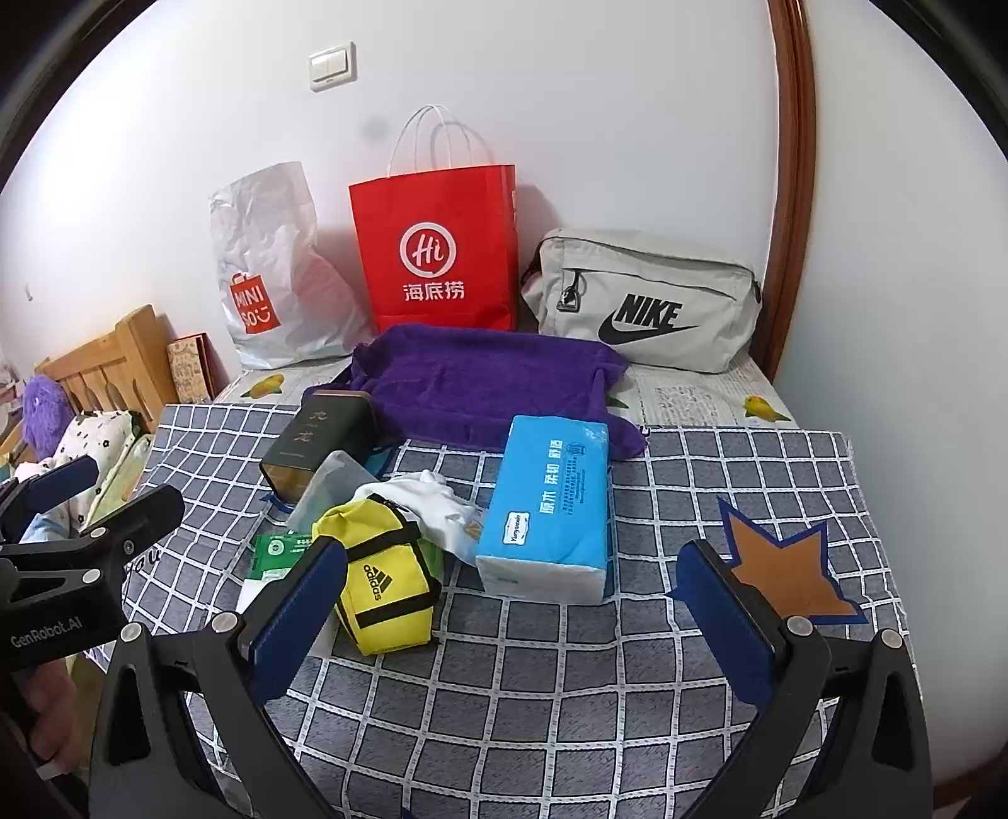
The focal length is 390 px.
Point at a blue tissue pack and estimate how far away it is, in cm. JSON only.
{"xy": [544, 541], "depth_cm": 24.9}
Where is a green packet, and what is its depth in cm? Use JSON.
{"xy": [278, 552], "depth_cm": 29.0}
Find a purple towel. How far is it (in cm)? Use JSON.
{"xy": [446, 385], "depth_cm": 49.7}
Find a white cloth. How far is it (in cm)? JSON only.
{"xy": [449, 521], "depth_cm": 26.9}
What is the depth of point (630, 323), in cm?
50.4
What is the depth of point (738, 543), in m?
0.295
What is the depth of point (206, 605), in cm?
23.7
